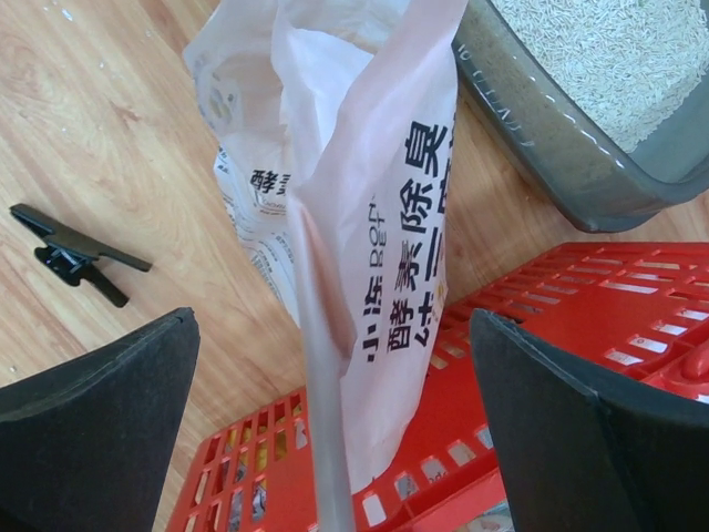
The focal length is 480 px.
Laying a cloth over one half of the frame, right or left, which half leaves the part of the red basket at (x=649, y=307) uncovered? left
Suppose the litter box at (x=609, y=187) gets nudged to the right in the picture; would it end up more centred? no
